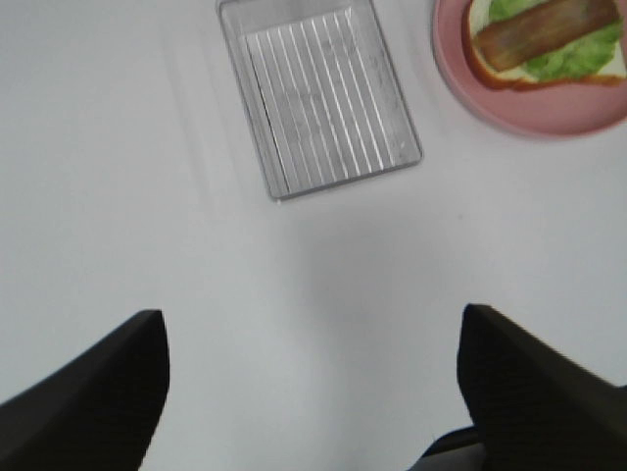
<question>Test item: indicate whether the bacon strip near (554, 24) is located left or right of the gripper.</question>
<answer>Right.</answer>
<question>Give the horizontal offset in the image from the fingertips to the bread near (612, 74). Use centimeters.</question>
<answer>Right by 27 cm.</answer>
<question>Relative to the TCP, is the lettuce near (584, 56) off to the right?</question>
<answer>Yes.</answer>
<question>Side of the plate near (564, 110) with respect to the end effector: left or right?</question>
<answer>Right.</answer>
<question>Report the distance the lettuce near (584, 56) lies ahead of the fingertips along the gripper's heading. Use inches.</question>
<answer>14 in.</answer>
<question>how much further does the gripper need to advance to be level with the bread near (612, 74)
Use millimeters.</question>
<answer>338 mm.</answer>
